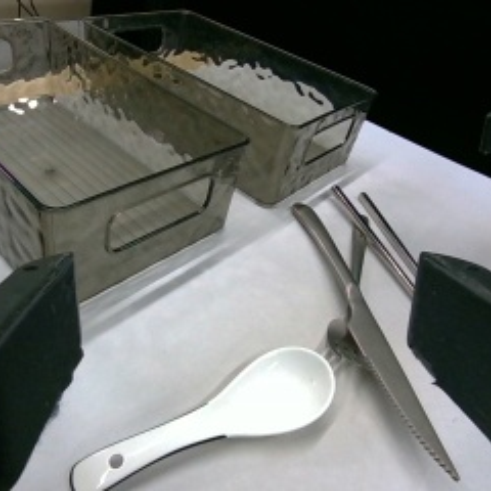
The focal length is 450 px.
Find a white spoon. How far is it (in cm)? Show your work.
Location: (279, 393)
Opposite edges: (90, 454), (332, 373)
Apparent size = sqrt((332 - 90)^2 + (454 - 373)^2) = 255 px
Physical size ≈ 12.4 cm
Depth = focal length * physical size / apparent size = 450 * 12.4 / 255 = 21.9 cm
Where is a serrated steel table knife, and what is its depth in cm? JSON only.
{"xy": [363, 326], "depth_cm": 27.3}
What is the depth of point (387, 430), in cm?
23.7
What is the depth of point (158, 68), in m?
0.389
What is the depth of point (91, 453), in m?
0.202
